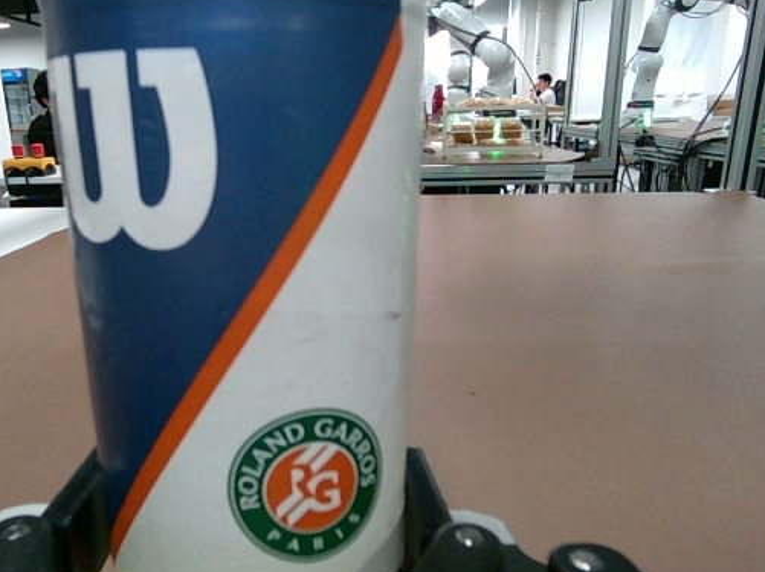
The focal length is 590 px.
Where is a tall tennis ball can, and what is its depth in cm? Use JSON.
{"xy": [235, 41], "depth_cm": 8.6}
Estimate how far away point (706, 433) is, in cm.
31.7
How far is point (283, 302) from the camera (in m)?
0.10
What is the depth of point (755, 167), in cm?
101.8
